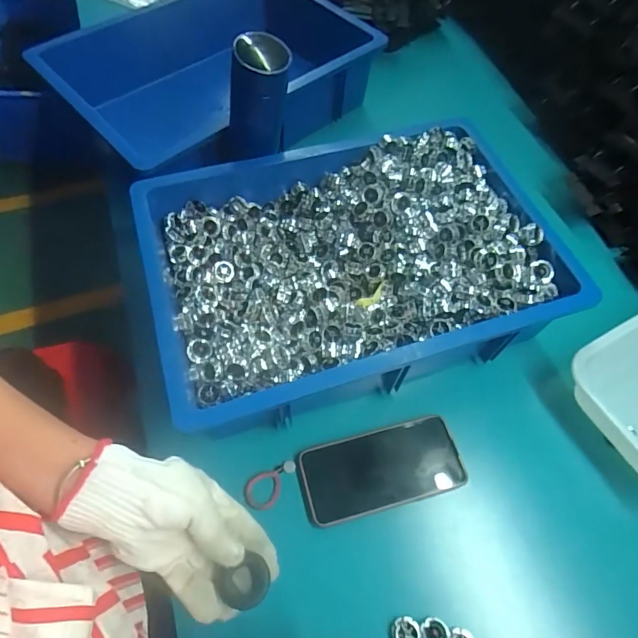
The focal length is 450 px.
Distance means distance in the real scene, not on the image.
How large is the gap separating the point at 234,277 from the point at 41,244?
1.494 meters

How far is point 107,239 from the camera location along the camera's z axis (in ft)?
5.258

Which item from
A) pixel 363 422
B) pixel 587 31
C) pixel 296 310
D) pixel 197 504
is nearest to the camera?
pixel 197 504

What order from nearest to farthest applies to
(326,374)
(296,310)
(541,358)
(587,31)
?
1. (326,374)
2. (296,310)
3. (541,358)
4. (587,31)

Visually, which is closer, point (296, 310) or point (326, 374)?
point (326, 374)

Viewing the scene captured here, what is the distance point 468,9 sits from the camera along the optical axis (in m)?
0.999

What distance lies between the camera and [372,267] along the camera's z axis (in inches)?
22.20

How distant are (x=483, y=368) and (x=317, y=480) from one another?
25.7 cm

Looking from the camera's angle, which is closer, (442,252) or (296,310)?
(296,310)

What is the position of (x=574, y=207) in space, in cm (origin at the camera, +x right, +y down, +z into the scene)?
(40.8, -17.9, 72.2)

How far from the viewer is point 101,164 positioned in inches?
61.85

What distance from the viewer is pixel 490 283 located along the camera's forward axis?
0.521m

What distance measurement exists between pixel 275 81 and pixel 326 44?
0.551 meters

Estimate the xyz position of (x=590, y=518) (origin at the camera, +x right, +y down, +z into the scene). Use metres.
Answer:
(0.324, 0.238, 0.539)

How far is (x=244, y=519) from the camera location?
0.367 m

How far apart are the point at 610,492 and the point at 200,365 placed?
0.503 m

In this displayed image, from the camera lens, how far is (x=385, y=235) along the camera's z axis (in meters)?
0.572

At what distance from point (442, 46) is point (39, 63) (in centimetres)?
79.1

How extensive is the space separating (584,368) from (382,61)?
2.338 feet

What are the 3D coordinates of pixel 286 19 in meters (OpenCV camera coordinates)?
(-0.067, -0.610, 0.920)

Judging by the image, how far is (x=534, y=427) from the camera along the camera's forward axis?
57.5cm

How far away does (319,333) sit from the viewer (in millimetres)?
484

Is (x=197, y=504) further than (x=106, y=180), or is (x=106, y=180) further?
(x=106, y=180)
